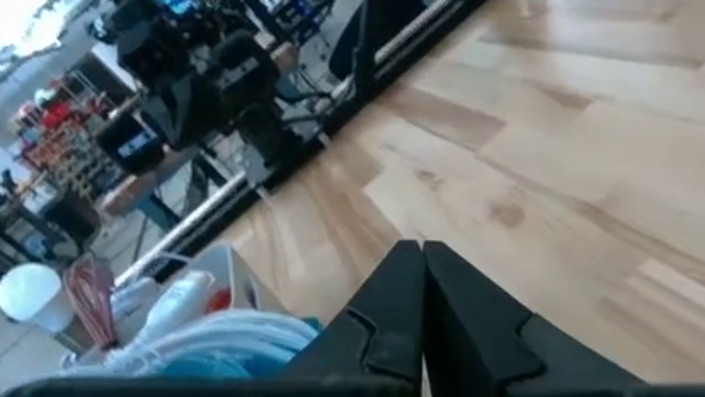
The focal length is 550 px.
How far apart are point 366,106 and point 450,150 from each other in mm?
276

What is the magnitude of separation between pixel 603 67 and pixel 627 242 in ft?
0.658

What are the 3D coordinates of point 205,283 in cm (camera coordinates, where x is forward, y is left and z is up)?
(31.0, 8.1, -4.7)

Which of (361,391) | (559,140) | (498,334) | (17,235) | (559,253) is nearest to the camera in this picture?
(361,391)

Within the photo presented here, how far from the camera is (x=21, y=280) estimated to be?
0.595 meters

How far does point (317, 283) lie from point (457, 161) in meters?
0.162

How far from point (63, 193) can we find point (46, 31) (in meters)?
1.380

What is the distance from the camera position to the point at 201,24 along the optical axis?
1.914 feet

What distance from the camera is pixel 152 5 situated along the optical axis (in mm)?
578

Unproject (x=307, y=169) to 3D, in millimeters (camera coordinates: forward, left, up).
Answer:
(724, 58, 38)

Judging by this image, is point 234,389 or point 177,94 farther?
point 177,94

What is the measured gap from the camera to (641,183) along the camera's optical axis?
1.030 ft

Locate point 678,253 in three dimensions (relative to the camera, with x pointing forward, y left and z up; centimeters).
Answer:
(26.4, -16.1, -2.7)

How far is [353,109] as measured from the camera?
0.756 meters

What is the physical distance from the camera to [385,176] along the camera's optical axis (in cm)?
55.3

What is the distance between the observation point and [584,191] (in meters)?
0.341

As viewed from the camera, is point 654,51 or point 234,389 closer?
point 234,389

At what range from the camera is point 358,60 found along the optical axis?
739 millimetres

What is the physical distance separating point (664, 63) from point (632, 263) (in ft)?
0.603

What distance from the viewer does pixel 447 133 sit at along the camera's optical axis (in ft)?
1.740

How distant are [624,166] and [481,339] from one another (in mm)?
310

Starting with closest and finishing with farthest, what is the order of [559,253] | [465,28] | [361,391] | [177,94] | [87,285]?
[361,391]
[559,253]
[87,285]
[177,94]
[465,28]

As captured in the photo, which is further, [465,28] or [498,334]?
[465,28]
